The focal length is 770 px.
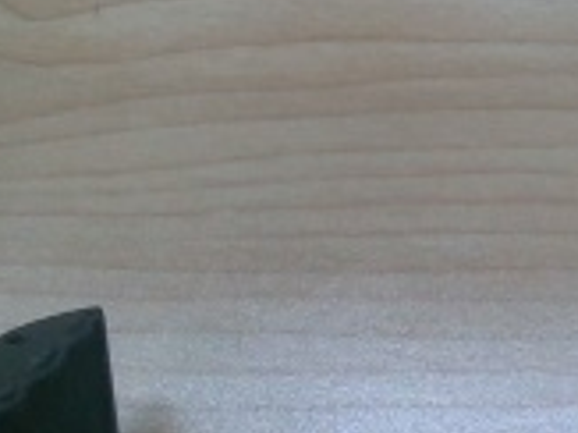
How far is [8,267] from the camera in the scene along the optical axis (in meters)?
0.124

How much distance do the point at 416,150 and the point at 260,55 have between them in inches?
1.35

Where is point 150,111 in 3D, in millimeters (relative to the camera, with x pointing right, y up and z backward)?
(-23, 17, -138)

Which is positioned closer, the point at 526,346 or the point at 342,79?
the point at 526,346

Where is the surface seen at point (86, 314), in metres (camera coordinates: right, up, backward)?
(-0.022, -0.011, -0.088)

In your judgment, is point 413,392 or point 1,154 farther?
point 1,154

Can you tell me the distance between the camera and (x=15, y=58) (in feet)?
0.482

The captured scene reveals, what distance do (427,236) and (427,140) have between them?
0.019 m

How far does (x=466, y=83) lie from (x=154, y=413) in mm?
76

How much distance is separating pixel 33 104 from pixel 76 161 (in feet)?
0.049

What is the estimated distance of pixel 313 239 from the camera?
121 mm

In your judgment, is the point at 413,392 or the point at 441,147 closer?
the point at 413,392

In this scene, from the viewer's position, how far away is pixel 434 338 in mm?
110

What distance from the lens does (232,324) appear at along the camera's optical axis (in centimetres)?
11.5

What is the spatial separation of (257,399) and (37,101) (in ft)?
0.222

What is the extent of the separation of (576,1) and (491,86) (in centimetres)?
2.7

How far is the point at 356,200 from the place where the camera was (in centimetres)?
12.4

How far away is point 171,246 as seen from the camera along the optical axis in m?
0.123

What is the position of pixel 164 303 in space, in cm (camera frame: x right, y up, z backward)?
(-1.8, -1.3, -11.8)

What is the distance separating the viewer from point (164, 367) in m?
0.113

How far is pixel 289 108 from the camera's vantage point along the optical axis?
13.6 cm
